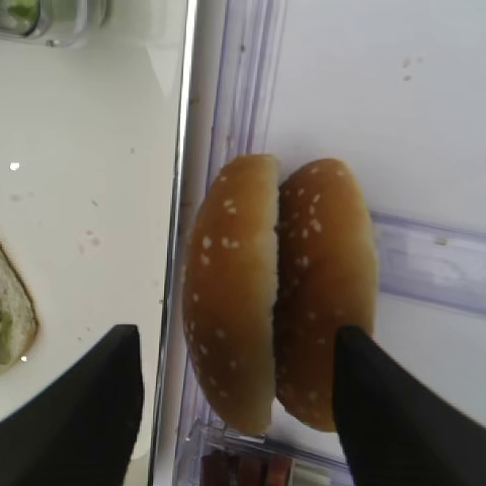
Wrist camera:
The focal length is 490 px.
Along whichever side is longest, how long is the sesame bun at <230, 280>?

close to 75 mm

